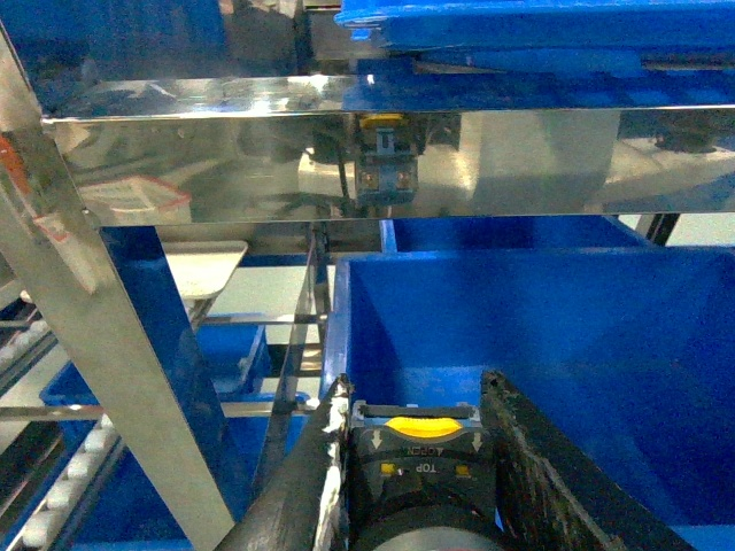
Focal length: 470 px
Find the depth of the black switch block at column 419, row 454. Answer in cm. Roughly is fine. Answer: 8 cm.
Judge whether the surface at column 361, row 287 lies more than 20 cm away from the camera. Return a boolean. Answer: True
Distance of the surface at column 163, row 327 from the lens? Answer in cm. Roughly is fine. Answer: 21 cm.
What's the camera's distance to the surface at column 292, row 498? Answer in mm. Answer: 65 mm.
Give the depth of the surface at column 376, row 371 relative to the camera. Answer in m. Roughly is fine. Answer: 0.61 m.
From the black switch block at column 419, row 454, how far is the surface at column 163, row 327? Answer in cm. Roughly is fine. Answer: 16 cm.
